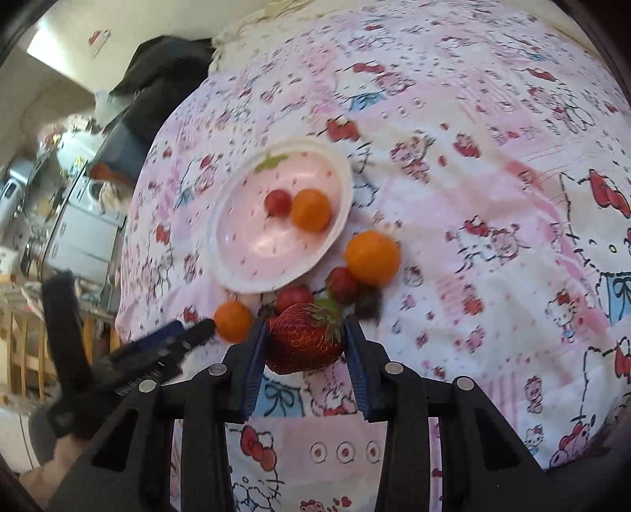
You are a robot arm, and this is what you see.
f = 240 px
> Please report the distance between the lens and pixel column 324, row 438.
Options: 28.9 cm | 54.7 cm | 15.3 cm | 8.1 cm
15.3 cm
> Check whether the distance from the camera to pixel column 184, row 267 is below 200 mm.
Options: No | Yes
No
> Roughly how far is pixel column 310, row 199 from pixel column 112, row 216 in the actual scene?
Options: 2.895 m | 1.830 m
2.895 m
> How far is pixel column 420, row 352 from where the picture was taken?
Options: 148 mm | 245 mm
148 mm
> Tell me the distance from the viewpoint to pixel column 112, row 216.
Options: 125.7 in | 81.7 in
81.7 in
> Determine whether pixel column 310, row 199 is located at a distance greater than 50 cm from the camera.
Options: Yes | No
No
